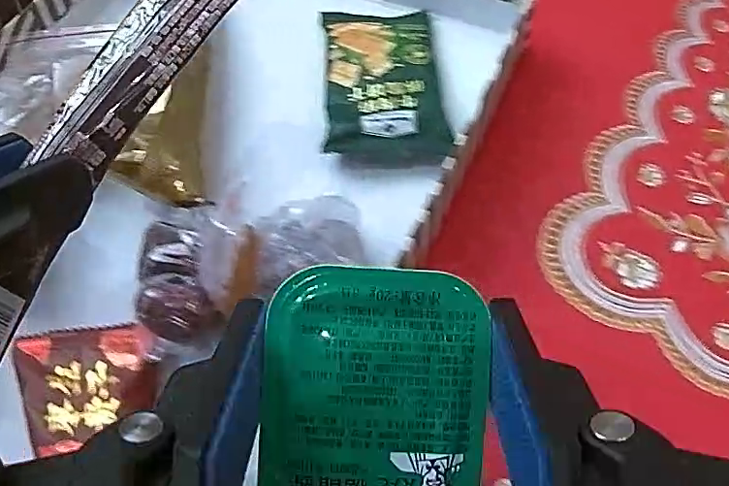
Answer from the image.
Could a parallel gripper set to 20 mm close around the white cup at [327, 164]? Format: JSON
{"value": null}
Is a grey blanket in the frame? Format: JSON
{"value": false}
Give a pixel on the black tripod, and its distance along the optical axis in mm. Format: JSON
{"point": null, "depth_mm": null}
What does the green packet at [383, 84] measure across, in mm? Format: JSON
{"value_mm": 49}
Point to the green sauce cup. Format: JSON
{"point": [373, 395]}
